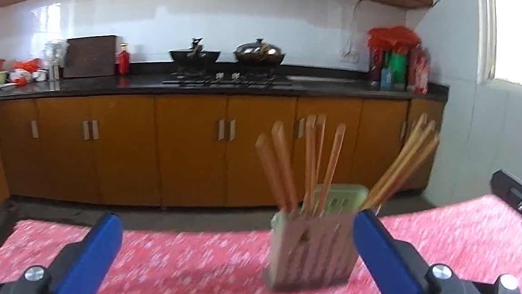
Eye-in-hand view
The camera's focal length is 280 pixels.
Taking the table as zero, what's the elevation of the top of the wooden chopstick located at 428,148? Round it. about 23cm
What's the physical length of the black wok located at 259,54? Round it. about 28cm
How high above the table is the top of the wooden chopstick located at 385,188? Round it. about 24cm
